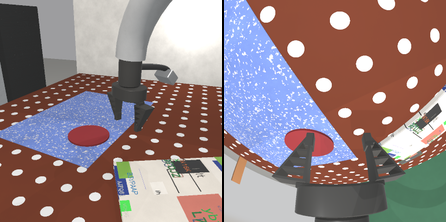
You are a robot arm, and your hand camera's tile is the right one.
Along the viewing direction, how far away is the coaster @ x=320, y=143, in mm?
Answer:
200 millimetres
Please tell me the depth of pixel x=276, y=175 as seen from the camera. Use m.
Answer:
0.087 metres
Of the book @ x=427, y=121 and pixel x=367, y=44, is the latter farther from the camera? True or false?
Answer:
false
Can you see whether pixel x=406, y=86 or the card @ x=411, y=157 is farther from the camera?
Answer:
the card @ x=411, y=157
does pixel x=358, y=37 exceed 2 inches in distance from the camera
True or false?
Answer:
true
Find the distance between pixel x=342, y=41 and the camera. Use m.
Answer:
0.095 metres
